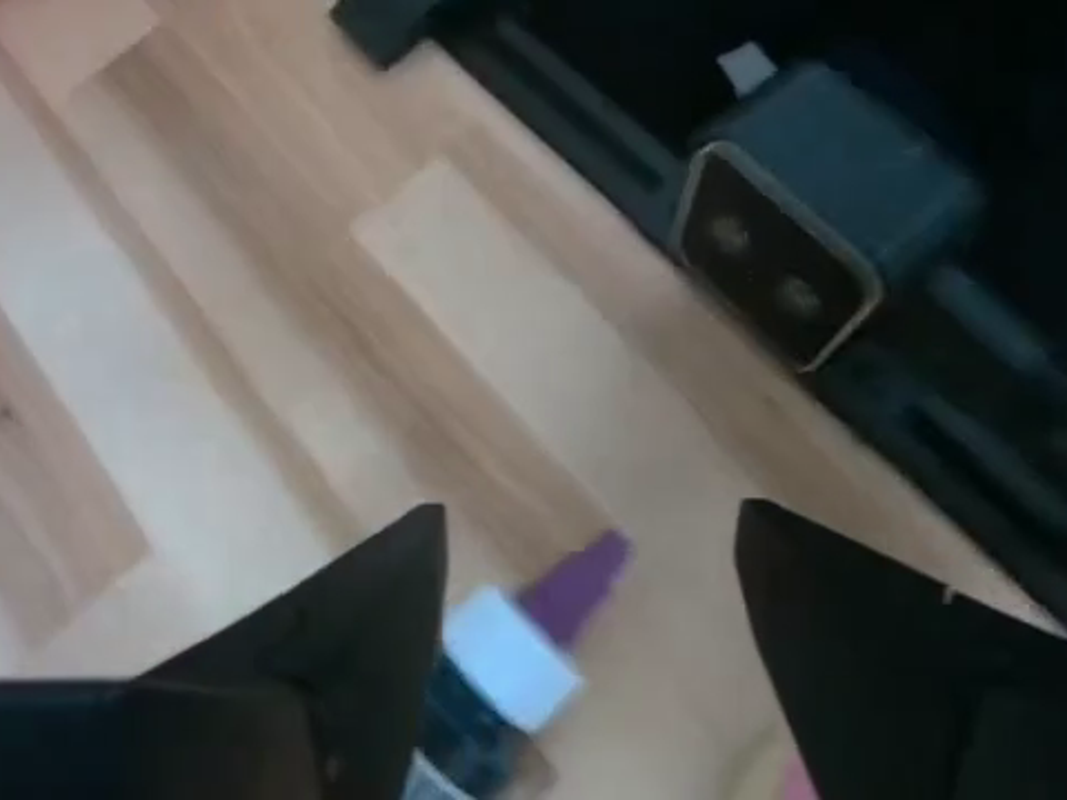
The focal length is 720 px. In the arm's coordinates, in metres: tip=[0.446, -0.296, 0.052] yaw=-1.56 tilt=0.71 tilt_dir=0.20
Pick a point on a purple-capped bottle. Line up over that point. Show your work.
Purple-capped bottle: pixel (514, 652)
Where the gripper would land: (621, 575)
Error right in the image ≈ -0.018 m
Error up in the image ≈ -0.017 m
Image right, in the arm's axes = (cos(yaw), sin(yaw)) = (cos(-1.56), sin(-1.56)) = (0.011, -1.000)
Image up, in the arm's axes = (-sin(yaw), cos(yaw)) = (1.000, 0.011)
Move = error right * image right + error up * image up = -0.018 * (0.011, -1.000) + (-0.017) * (1.000, 0.011) = (-0.017, 0.018) m
New position = tip + move = (0.446, -0.296) + (-0.017, 0.018) = (0.429, -0.278) m
Distance to move = sqrt((-0.017)^2 + 0.018^2) = 0.025 m
Lined up to begin with (within 0.02 m)? 0.025 >= 0.02, so no
